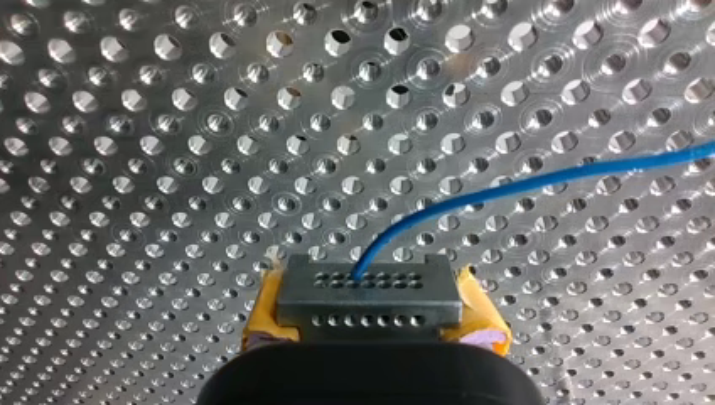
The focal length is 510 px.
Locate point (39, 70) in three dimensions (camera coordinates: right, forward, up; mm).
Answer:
(-118, 187, 54)

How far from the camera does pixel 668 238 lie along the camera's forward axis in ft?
0.701

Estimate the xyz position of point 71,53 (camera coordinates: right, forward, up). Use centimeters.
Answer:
(-10.3, 18.2, 5.8)

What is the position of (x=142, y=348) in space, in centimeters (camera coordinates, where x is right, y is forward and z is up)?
(-13.1, 30.8, -8.0)

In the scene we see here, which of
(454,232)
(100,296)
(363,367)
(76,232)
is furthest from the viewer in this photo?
(100,296)

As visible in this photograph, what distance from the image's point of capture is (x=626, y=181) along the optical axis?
0.195 metres

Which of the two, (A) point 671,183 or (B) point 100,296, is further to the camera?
(B) point 100,296

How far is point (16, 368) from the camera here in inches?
13.31

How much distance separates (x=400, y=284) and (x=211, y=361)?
0.228 metres

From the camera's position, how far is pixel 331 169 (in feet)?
0.672

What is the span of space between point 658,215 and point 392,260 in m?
0.111

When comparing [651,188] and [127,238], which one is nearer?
[651,188]

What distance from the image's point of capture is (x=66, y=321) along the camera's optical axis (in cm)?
29.5

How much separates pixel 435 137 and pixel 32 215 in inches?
7.49

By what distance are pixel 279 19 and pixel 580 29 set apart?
9.6 centimetres

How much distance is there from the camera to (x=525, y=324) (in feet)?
0.842

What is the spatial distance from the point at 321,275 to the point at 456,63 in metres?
0.092

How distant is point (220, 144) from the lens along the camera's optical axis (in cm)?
20.2

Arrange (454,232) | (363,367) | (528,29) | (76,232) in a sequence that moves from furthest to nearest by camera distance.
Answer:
(76,232)
(454,232)
(528,29)
(363,367)

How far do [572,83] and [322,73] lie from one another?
8.5cm

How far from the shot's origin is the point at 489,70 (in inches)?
6.74

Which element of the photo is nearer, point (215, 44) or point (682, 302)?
point (215, 44)

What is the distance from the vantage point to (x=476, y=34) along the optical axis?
0.163m
